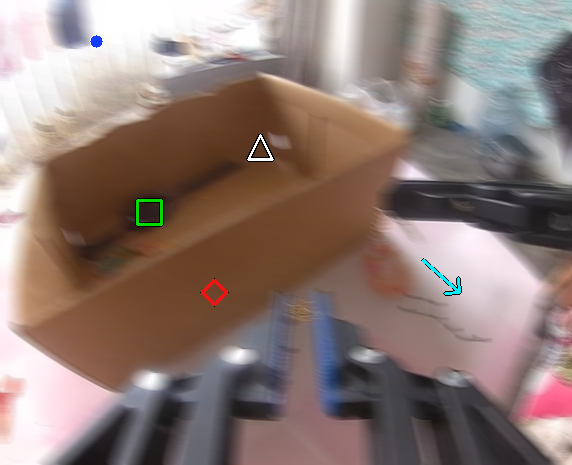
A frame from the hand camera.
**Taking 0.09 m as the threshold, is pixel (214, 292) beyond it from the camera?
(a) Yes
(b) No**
a

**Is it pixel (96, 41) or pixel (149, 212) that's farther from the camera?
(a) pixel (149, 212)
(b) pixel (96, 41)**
b

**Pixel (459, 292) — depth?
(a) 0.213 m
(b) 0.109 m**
a

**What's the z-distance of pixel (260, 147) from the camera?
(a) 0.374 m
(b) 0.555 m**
a

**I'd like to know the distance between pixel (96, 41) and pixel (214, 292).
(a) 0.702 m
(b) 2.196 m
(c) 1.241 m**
b

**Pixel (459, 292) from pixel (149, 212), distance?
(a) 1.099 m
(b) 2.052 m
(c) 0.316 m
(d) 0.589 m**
c

